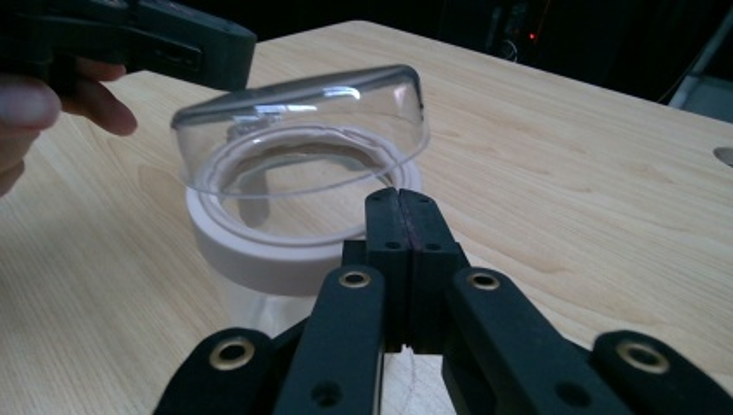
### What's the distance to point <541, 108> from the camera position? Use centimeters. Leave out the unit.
40.0

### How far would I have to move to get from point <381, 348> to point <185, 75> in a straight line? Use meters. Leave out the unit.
0.130

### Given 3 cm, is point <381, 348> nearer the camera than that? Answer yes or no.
no

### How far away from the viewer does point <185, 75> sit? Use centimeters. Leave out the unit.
14.1

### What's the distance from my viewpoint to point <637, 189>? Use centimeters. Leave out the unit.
29.2

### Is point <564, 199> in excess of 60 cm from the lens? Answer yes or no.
no

